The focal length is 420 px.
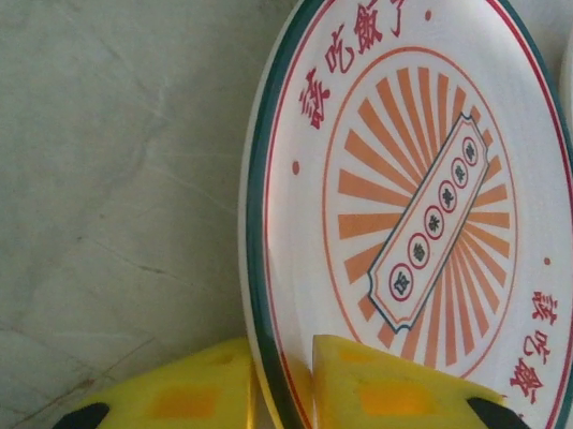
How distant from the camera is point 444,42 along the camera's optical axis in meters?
0.146

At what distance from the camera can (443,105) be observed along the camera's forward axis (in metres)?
0.148

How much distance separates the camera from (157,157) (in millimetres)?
86

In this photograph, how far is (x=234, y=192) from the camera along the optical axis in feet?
0.318

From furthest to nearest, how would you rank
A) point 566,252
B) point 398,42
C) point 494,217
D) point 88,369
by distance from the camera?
1. point 566,252
2. point 494,217
3. point 398,42
4. point 88,369

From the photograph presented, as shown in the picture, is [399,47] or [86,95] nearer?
[86,95]

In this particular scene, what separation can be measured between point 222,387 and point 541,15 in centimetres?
25.6

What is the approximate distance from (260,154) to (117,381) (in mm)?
50

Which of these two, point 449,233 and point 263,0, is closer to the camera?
point 263,0

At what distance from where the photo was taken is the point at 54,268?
2.87 inches

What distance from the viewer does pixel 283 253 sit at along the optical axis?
9.3 cm

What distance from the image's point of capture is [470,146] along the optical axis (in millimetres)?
157

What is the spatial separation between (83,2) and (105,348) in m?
0.065

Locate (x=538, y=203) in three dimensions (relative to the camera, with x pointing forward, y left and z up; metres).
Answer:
(0.184, -0.110, 0.005)

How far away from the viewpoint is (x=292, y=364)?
0.281 ft

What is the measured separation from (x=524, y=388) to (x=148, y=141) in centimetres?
16.0

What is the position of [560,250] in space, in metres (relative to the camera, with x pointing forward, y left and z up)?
(0.185, -0.120, -0.016)

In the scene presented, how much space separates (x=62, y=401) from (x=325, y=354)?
4.7 cm

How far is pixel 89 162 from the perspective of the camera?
0.254 ft

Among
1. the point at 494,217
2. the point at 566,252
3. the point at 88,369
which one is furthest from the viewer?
the point at 566,252

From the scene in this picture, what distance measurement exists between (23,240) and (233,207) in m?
0.042

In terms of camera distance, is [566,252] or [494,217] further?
[566,252]

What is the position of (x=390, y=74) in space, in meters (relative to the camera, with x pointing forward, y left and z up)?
(0.128, -0.032, 0.043)
